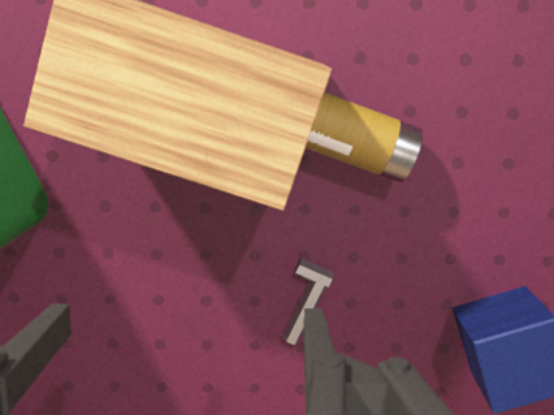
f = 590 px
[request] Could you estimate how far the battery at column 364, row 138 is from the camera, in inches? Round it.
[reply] It's roughly 10 inches from the lens.
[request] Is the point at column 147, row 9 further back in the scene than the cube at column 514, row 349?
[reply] no
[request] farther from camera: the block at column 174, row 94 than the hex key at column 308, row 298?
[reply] no
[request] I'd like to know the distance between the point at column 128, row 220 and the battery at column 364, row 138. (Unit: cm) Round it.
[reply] That's roughly 12 centimetres.
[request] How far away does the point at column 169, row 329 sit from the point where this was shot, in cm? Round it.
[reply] Somewhere near 30 centimetres.
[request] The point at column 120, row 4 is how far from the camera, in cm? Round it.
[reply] Depth: 19 centimetres.
